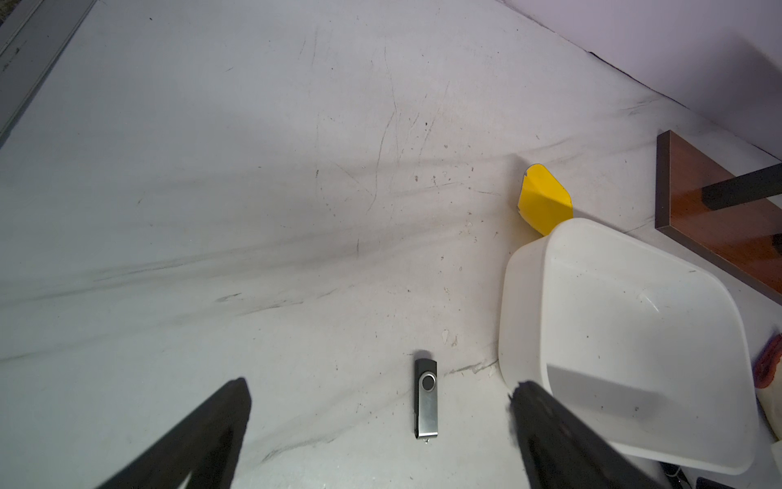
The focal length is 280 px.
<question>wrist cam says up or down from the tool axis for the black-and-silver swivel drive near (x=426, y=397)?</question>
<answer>Down</answer>
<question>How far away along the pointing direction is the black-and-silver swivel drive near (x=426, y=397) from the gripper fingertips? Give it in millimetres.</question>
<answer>84 mm</answer>
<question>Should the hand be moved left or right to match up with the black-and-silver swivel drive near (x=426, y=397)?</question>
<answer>Right</answer>
